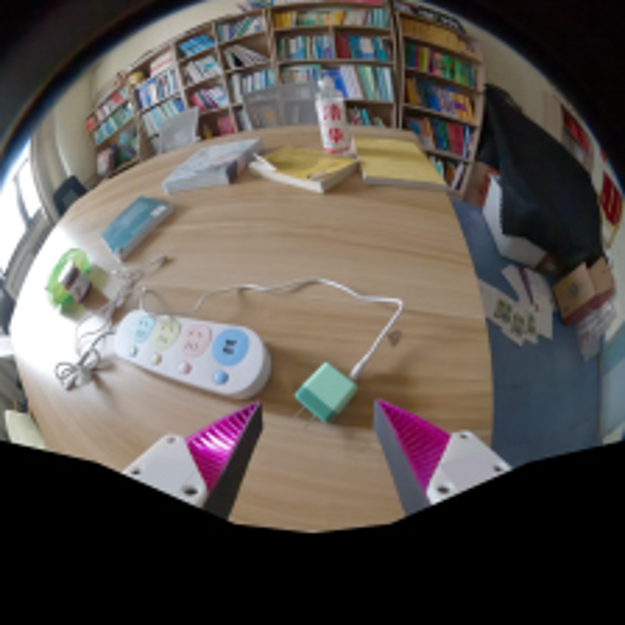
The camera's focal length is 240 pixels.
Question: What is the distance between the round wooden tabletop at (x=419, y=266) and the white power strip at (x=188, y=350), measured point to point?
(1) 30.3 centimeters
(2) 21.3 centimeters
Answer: 1

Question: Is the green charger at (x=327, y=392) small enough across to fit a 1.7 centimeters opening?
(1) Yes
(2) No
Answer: 2

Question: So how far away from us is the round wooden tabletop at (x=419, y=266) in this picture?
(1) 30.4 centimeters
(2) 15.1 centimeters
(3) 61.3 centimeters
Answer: 1

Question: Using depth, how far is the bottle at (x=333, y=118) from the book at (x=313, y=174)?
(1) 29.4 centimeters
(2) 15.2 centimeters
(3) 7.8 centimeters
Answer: 2

